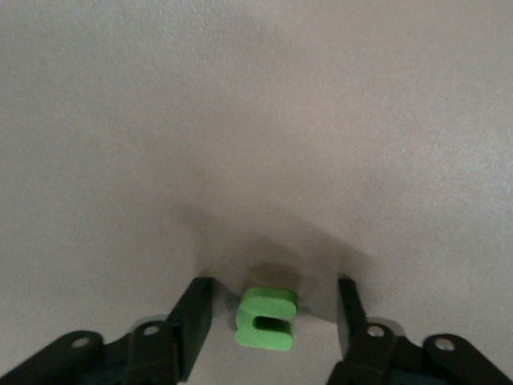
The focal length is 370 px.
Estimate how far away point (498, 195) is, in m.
0.142
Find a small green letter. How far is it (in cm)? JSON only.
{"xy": [265, 308], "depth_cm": 14.5}
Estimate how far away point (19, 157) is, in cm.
14.5
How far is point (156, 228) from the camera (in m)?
0.148
